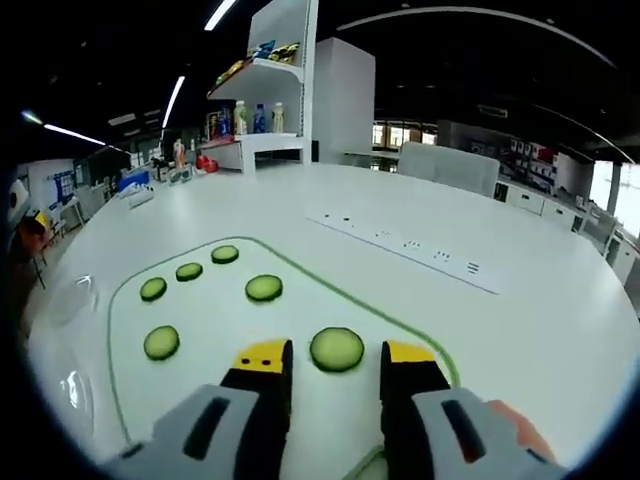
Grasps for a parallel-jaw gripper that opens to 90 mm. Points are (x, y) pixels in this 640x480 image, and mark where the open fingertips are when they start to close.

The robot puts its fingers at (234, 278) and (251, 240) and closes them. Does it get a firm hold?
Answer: No

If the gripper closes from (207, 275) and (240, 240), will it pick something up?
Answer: Yes

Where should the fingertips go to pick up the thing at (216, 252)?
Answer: [[207, 272], [240, 242]]

